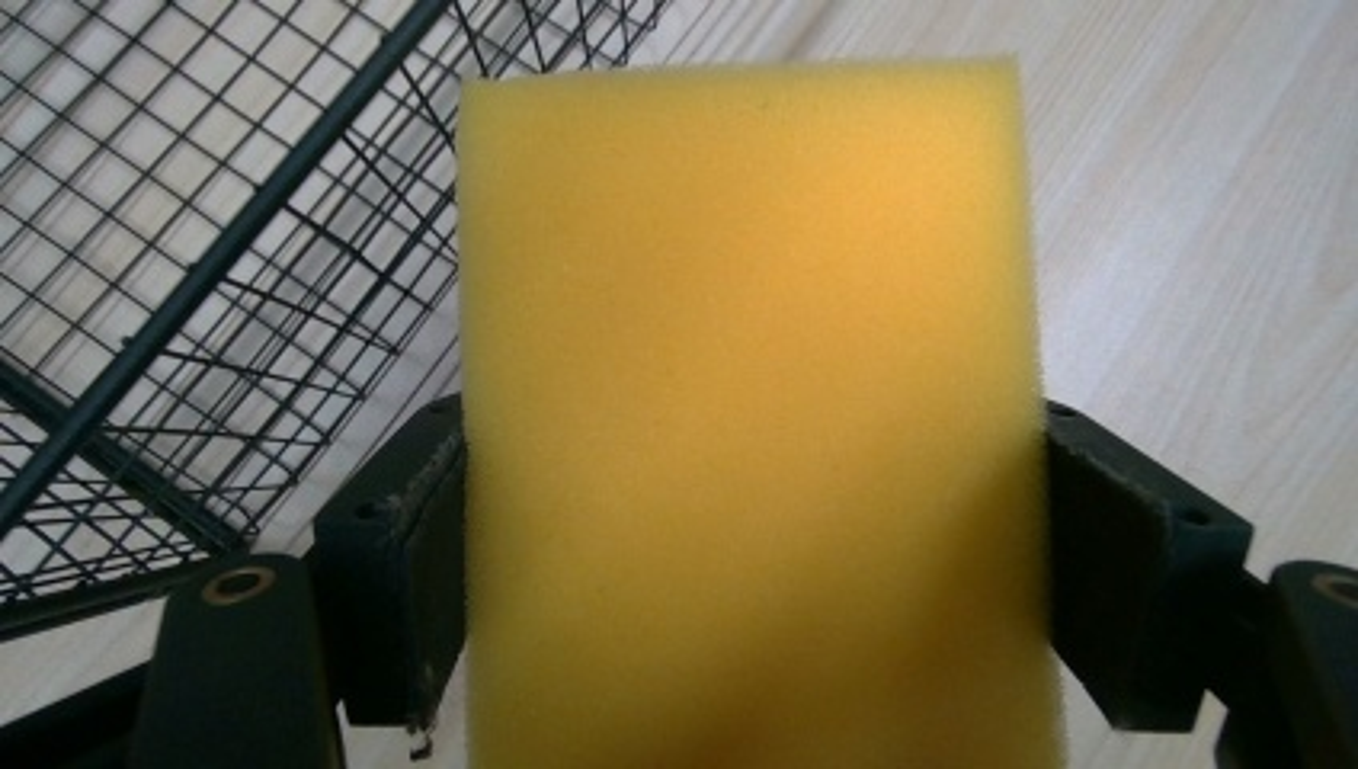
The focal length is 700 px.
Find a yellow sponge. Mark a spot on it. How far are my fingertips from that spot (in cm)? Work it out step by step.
Where the fingertips would meet: at (738, 431), depth ≈ 11.4 cm
Yellow sponge: at (757, 575), depth ≈ 7.9 cm
Forward = object depth - fingertip depth = 7.9 - 11.4 = -3.5 cm
Right of the fingertips ≈ -0.1 cm
Down from the fingertips ≈ 1.4 cm
Distance = √(forward² + right² + down²) = √((-3.5)² + (-0.1)² + 1.4²) = 3.8 cm
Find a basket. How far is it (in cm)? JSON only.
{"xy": [229, 165], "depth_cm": 17.3}
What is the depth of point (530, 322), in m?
0.081
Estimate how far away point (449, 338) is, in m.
0.171
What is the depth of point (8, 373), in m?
0.163
